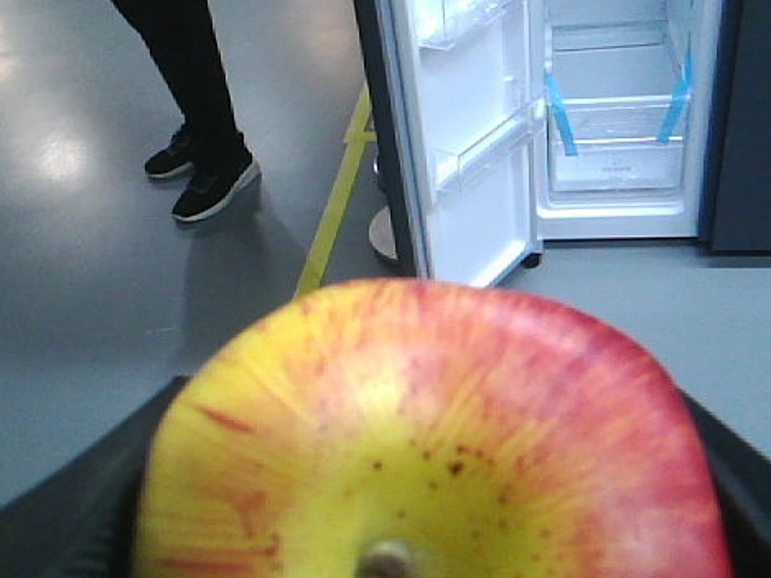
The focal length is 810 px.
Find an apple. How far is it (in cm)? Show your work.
Pixel: (415, 468)
Endpoints: (149, 467), (705, 467)
Size in pixels = 705 − 149 = 556 px
True size ≈ 6.0 cm
Distance = focal length × true size ÷ size in pixels = 810 × 6.0 ÷ 556 = 8.7 cm
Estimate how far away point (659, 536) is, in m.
0.082
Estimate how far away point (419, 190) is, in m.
1.383
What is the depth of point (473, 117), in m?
1.440
